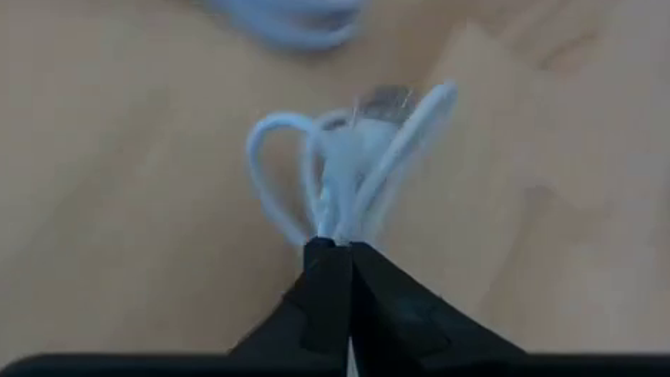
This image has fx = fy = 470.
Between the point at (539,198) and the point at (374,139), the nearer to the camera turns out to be the point at (374,139).
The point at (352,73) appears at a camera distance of 14.3 cm.
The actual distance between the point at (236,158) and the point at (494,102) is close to 8.6 cm.
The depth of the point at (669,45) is 17.8 cm.
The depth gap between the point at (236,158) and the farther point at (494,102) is 2.4 cm.
